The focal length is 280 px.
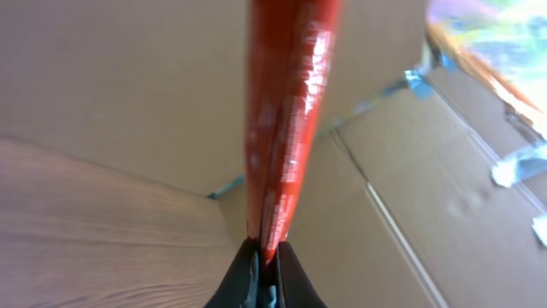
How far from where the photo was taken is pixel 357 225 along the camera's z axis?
28.57 inches

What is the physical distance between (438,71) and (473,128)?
0.191 metres

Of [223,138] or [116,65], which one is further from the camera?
[223,138]

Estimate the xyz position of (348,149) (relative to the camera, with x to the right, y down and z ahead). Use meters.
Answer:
(0.223, -0.011, 0.800)

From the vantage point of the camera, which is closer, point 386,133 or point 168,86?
point 168,86

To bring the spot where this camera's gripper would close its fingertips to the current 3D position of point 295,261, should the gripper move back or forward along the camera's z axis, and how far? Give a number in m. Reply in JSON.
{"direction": "back", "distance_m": 0.019}

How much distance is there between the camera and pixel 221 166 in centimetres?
73.0

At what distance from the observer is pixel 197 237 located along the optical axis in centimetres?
65.3

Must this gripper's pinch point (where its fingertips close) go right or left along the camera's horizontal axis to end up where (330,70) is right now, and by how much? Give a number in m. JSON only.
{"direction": "right", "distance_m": 0.127}

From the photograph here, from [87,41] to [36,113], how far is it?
0.502 ft

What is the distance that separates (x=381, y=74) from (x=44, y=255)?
0.725 metres

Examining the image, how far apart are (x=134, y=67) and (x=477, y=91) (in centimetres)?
81.3

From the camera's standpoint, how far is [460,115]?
2.366 ft

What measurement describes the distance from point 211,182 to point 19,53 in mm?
497

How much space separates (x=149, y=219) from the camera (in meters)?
0.552

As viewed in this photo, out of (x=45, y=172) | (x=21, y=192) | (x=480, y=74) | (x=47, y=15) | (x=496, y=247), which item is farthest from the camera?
(x=480, y=74)

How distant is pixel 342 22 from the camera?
499 millimetres

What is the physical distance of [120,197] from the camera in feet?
1.701

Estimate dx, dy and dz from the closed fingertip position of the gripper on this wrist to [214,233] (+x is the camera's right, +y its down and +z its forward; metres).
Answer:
(-0.146, 0.176, 0.628)

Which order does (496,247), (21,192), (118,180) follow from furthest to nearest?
(496,247)
(118,180)
(21,192)

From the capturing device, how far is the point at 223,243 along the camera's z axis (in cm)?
73.3

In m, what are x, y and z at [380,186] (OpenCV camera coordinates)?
(0.292, 0.088, 0.737)

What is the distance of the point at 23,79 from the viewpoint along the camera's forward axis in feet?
1.229

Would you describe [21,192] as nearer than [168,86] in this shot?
Yes

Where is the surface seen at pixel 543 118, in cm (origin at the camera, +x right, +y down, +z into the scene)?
(63.6, -8.1, 64.3)

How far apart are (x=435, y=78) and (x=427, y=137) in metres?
0.179

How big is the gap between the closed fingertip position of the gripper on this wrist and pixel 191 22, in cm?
39.5
